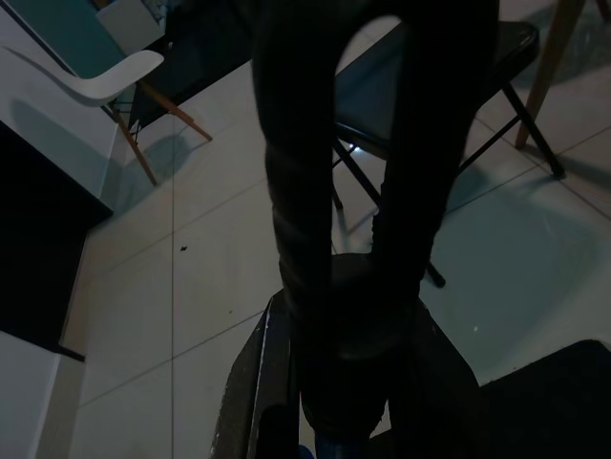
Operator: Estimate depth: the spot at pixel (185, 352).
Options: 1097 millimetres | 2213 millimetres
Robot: 1097 millimetres
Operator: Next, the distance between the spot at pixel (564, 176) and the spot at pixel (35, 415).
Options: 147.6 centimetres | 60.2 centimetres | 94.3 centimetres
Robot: 147.6 centimetres
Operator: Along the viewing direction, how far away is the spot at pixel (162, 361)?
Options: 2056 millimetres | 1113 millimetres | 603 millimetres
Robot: 1113 millimetres
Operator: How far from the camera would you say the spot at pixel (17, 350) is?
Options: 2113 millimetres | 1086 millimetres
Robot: 1086 millimetres
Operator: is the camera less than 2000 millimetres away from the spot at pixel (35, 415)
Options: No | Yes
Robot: Yes
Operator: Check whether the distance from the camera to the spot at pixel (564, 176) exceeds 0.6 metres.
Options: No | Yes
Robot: Yes
